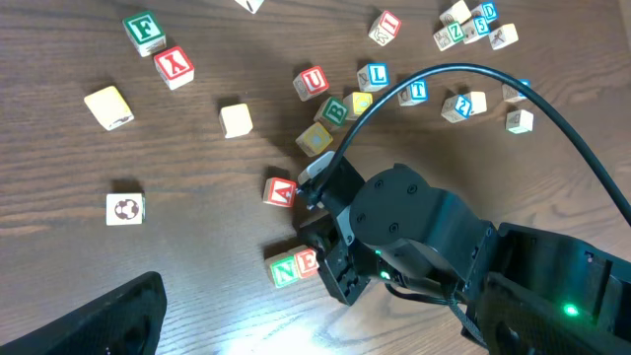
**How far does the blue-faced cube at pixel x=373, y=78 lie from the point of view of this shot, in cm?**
Around 43.6 centimetres.

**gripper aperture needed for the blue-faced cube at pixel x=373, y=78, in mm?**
42 millimetres wide.

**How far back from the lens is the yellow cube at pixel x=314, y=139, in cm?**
39.7 centimetres, roughly.

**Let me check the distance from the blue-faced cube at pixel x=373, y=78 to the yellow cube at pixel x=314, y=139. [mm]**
Close to 125 millimetres.

